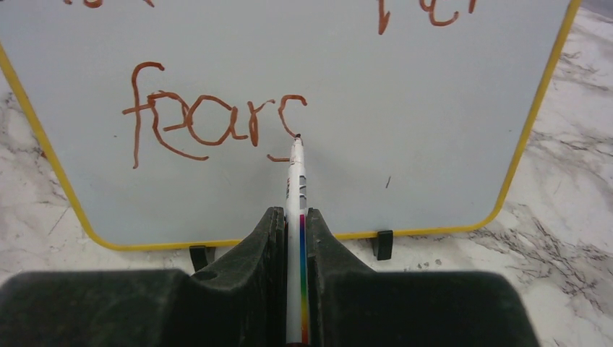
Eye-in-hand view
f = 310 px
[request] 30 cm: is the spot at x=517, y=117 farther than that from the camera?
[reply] no
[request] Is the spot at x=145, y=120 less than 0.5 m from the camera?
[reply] yes
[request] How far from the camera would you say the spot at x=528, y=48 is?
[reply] roughly 20.0 cm
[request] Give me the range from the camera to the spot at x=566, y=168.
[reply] roughly 34.1 cm
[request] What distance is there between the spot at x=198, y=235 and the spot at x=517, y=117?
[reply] roughly 26.1 cm
